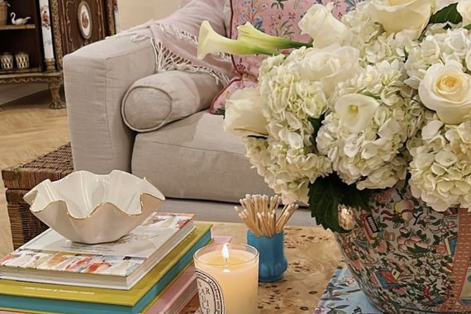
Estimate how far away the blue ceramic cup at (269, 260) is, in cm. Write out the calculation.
Endpoints: (266, 236), (266, 284)
Real size ≈ 6.5 cm
Size in the image = 284 - 236 = 48 px
Focal length ≈ 850 px
Depth = focal length · real size / size in the image = 850 · 6.5 / 48 = 115.1 cm
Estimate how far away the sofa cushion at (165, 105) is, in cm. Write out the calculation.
Endpoints: (121, 116), (218, 80)
Real size ≈ 26.5 cm
Size in the image = √((218 - 121)² + (116 - 80)²) = 103 px
Depth = focal length · real size / size in the image = 850 · 26.5 / 103 = 218.7 cm
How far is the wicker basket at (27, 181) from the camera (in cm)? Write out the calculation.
Endpoints: (68, 143), (14, 249)
Real size ≈ 30.1 cm
Size in the image = √((68 - 14)² + (249 - 143)²) = 119 px
Depth = focal length · real size / size in the image = 850 · 30.1 / 119 = 215.0 cm
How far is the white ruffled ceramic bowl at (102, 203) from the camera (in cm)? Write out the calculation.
Endpoints: (23, 198), (165, 199)
Real size ≈ 18.9 cm
Size in the image = √((165 - 23)² + (199 - 198)²) = 142 px
Depth = focal length · real size / size in the image = 850 · 18.9 / 142 = 113.1 cm
